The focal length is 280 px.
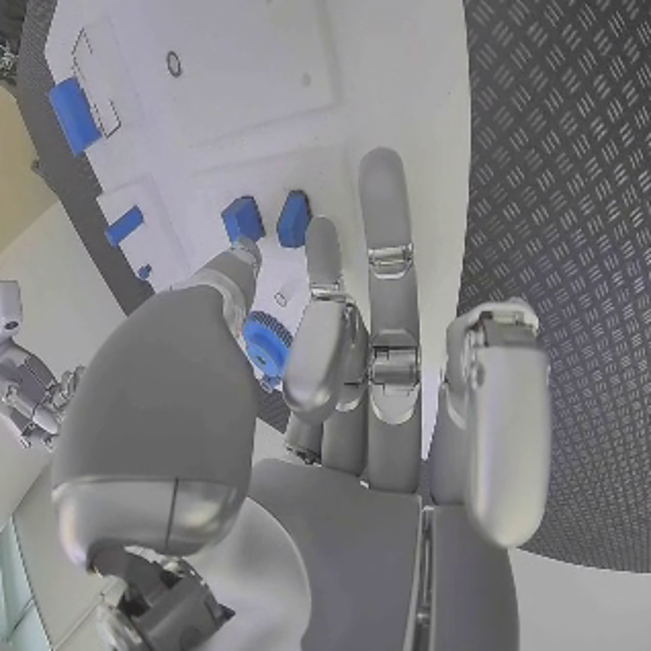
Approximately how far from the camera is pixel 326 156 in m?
0.117

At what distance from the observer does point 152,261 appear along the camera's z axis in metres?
0.255

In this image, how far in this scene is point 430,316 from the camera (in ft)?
0.473

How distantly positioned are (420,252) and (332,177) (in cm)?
4.9

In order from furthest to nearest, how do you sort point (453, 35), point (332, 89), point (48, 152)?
point (48, 152)
point (332, 89)
point (453, 35)

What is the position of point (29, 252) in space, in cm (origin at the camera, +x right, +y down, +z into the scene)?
(-146.8, -27.7, 86.1)

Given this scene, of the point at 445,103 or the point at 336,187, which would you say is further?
the point at 336,187

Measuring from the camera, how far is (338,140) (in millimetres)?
110

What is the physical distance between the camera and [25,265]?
83.9 cm

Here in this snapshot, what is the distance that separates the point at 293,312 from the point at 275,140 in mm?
101

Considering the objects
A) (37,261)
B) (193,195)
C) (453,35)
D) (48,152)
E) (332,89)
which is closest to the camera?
(453,35)

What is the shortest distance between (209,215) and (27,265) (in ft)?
5.039

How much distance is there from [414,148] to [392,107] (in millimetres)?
16

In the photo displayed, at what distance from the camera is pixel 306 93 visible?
0.101 meters

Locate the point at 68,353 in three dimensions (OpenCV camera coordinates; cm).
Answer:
(-119.9, 12.8, 95.2)

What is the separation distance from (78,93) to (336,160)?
0.844ft

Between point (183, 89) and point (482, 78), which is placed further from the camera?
point (183, 89)

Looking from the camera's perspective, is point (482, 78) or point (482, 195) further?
point (482, 195)

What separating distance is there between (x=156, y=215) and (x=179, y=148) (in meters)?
0.076

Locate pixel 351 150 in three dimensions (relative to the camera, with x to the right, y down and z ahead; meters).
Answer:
(0.013, -0.059, 0.111)

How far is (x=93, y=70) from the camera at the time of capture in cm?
11.9

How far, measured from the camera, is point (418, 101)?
8.9 cm

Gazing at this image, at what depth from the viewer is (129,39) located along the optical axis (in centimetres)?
11.2
